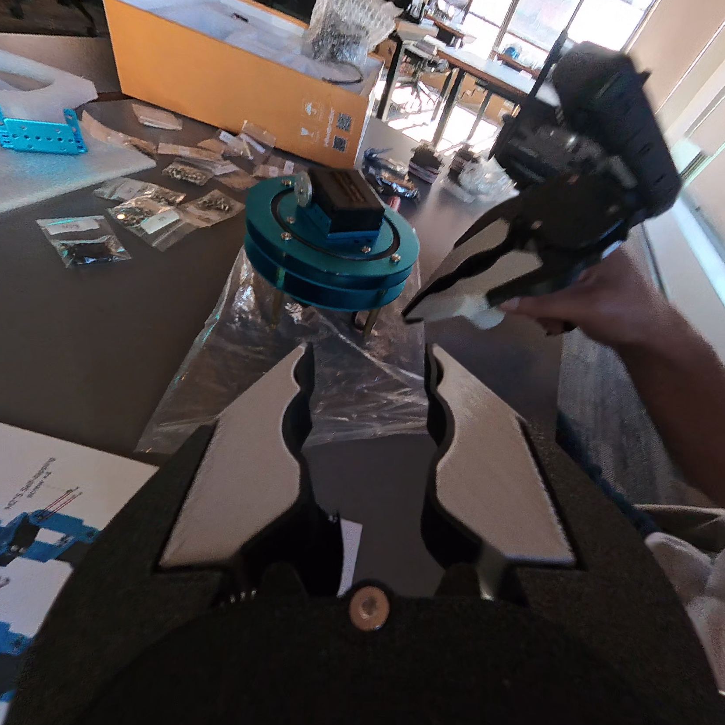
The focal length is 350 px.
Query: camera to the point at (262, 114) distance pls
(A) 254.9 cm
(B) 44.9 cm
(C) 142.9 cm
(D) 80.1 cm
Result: B
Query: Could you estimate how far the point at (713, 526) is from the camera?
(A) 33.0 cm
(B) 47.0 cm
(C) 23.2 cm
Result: A
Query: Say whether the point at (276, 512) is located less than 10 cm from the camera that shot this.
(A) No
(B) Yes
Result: B
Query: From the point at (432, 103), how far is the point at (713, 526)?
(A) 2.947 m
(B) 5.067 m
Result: B
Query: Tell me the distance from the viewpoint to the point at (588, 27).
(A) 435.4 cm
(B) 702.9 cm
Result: A
